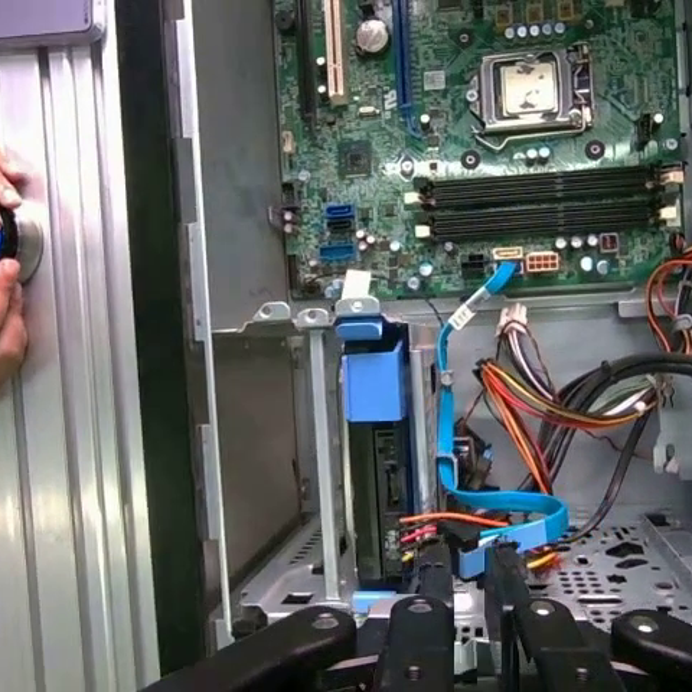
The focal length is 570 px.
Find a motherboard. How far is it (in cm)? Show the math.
Position in the image: (464, 136)
Endpoints: (281, 149), (682, 149)
Apparent size = 682 - 281 = 401 px
Actual size ≈ 24.9 cm
Depth = focal length · actual size / apparent size = 570 · 24.9 / 401 = 35.4 cm
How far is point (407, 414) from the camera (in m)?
0.233
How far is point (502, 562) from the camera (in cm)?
14.6
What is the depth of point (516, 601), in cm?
12.0
